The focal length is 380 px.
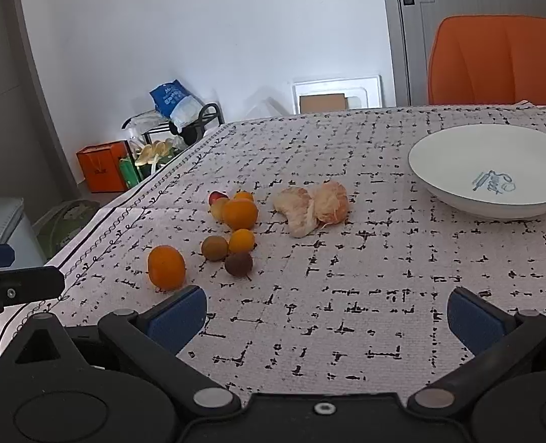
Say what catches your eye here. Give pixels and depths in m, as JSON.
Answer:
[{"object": "white bowl", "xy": [498, 171], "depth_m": 0.384}]

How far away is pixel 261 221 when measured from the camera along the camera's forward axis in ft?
1.386

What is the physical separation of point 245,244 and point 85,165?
2.661 metres

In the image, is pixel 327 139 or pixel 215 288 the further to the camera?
pixel 327 139

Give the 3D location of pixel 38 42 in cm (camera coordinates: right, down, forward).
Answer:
(-183.0, -128.7, 220.3)

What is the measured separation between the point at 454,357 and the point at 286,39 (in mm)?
1889

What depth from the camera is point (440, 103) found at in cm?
75.5

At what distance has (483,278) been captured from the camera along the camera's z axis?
0.266 m

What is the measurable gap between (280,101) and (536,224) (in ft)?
6.056

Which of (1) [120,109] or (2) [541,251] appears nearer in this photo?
(2) [541,251]

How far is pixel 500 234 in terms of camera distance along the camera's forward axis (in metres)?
0.303

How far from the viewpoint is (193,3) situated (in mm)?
1836

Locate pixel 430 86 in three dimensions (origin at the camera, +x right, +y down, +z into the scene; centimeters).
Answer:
(34.9, -30.4, 75.7)

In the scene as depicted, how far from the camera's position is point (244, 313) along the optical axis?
30.5 cm

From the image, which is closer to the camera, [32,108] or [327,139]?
[327,139]

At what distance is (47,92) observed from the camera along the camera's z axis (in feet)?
7.661

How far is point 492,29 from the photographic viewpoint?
737mm

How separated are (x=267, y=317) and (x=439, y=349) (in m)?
0.134
